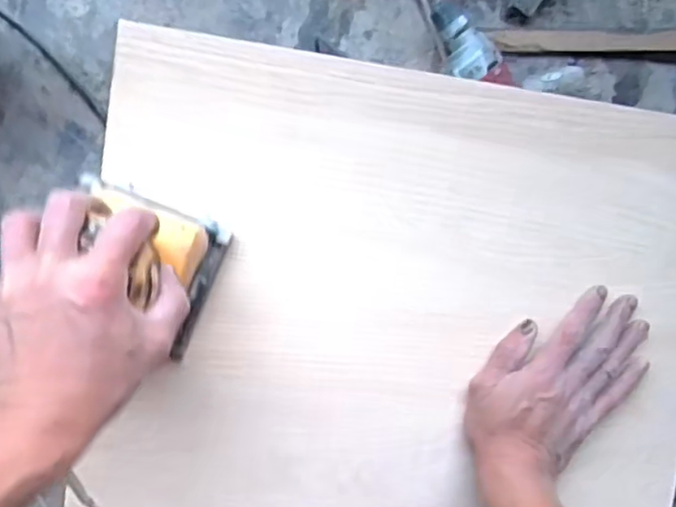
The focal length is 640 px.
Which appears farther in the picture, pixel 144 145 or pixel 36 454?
pixel 144 145

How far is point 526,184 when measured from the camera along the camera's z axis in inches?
20.26

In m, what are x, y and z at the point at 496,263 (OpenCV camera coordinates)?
(0.130, 0.008, 0.518)

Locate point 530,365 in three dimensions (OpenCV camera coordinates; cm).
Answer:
(15.3, 8.9, 50.1)

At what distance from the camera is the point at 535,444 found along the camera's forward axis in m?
0.48

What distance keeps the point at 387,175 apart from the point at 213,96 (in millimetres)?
147

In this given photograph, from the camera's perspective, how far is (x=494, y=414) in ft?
1.62

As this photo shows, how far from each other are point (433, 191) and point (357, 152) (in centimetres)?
6.8

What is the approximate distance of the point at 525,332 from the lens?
0.51 m

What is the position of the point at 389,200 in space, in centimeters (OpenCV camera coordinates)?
(4.2, -4.3, 51.3)

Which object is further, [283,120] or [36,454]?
[283,120]

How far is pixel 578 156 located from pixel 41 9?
0.71 m

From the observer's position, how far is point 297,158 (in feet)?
1.69

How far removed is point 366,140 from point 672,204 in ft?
0.87

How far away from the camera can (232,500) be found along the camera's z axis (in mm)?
535

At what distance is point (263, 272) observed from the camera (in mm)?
513

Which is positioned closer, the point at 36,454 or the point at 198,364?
the point at 36,454

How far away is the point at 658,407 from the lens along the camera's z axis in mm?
525

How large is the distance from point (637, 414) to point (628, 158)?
0.718ft

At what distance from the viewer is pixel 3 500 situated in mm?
305

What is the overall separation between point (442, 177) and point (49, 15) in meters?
0.62
